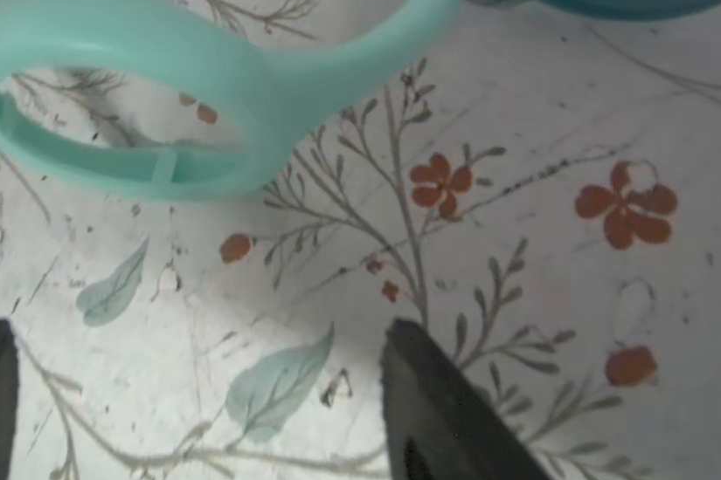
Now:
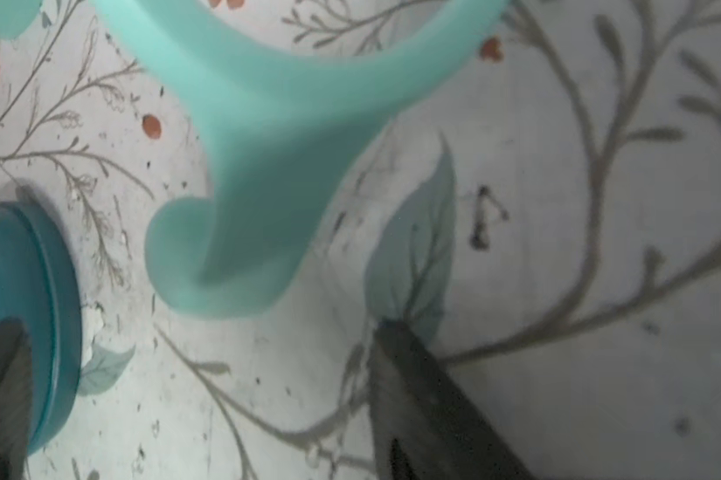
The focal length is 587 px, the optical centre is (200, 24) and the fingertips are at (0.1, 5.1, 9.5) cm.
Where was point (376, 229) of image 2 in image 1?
[255, 356]
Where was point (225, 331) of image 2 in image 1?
[88, 360]
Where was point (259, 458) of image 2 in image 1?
[86, 460]
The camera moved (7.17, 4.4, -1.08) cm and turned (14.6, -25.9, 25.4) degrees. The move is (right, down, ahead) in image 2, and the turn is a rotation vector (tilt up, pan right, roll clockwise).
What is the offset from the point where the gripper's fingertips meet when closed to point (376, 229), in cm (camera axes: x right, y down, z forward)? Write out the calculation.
Same point in image 1: (255, 356)
Lens distortion: small
Corrected for the turn = (255, 356) rotated by (-14.6, 25.9, -25.4) degrees = (877, 558)
Parallax in x = 877 - 376 = 501 px
Pixels from centre = 877 - 200 = 677 px
Depth = (focal length * move right - pixels from centre * move ahead) / parallax = (587 * 7.17 - 677 * (-1.08)) / 501 = (4208.79 - (-731.16)) / 501 = 4939.95 / 501 = 9.9 cm
Right of the camera: about 3.0 cm
Down from the camera: about 3.2 cm
Offset = (right, down, depth) - fingertips = (3.0, 3.2, 9.9) - (0.1, 5.1, 9.5) = (2.9, -1.9, 0.4) cm
Would closing now pinch that exact spot? maybe
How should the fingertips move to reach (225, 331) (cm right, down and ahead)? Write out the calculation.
Same point in image 1: (88, 360)
Lens distortion: small
Corrected for the turn = (88, 360) rotated by (-14.6, 25.9, -25.4) degrees = (608, 594)
Parallax in x = 608 - 225 = 383 px
Pixels from centre = 608 - 200 = 408 px
Depth = (focal length * move right - pixels from centre * move ahead) / parallax = (587 * 7.17 - 408 * (-1.08)) / 383 = (4208.79 - (-440.64)) / 383 = 4649.43 / 383 = 12.1 cm
Right of the camera: about 0.5 cm
Down from the camera: about 5.9 cm
Offset = (right, down, depth) - fingertips = (0.5, 5.9, 12.1) - (0.1, 5.1, 9.5) = (0.4, 0.8, 2.6) cm
Would closing now pinch that exact spot? no
